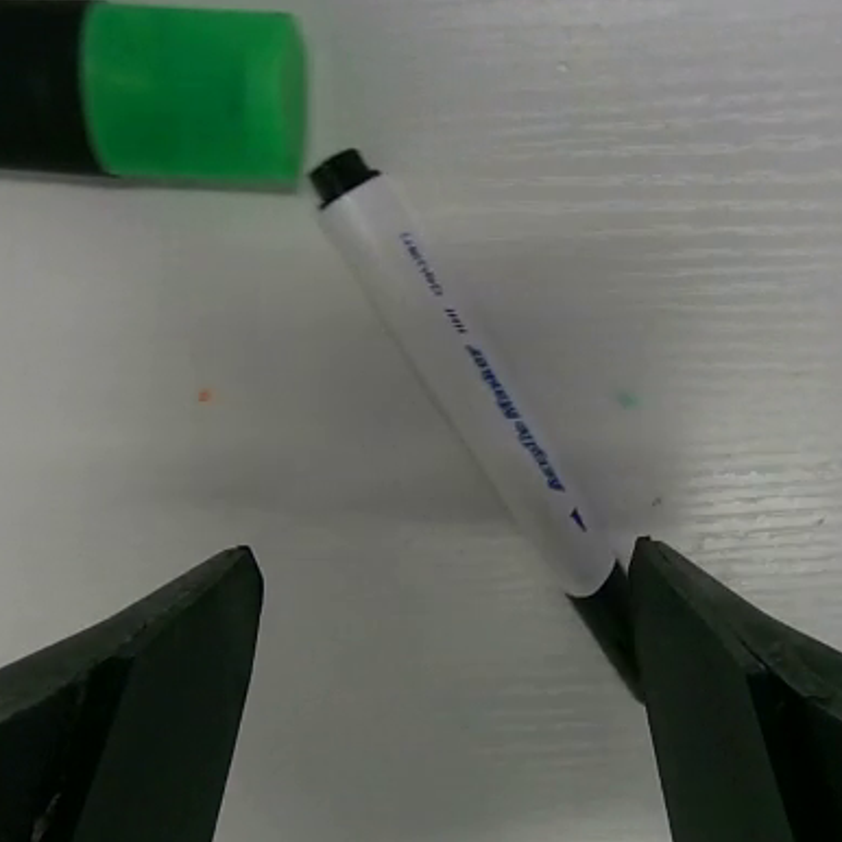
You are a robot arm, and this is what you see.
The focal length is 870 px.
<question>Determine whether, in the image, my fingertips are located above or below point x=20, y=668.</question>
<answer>Above.</answer>
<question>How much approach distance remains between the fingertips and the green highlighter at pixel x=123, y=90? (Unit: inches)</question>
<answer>Approx. 1.9 inches.</answer>
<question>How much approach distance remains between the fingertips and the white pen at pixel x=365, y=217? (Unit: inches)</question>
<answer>Approx. 1.8 inches.</answer>
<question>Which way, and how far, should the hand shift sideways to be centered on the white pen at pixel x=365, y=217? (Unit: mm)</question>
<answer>Left: 13 millimetres.</answer>
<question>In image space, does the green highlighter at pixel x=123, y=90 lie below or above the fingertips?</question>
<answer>Above.</answer>
